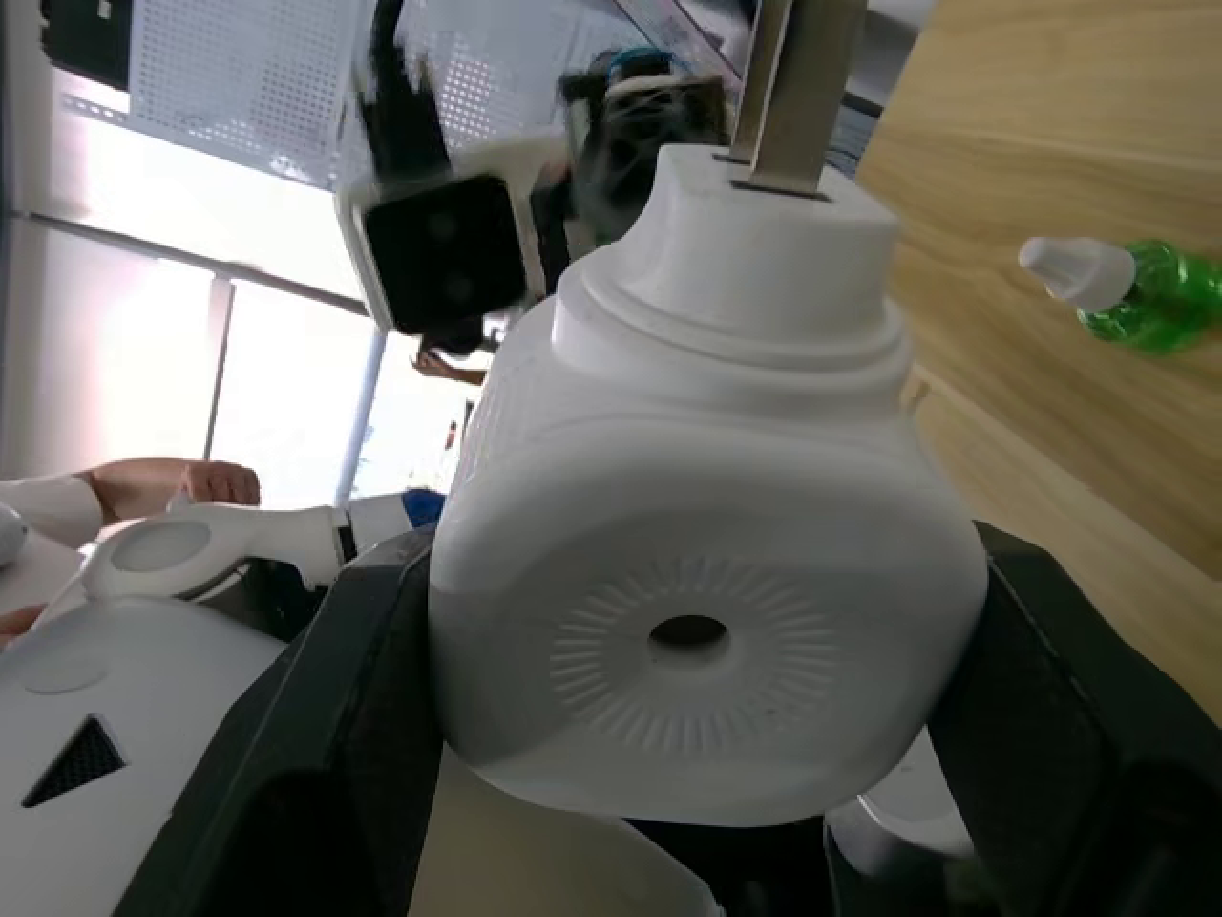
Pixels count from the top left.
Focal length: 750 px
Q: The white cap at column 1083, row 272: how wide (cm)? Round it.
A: 3 centimeters.
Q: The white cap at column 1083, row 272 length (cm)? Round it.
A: 5 centimeters.
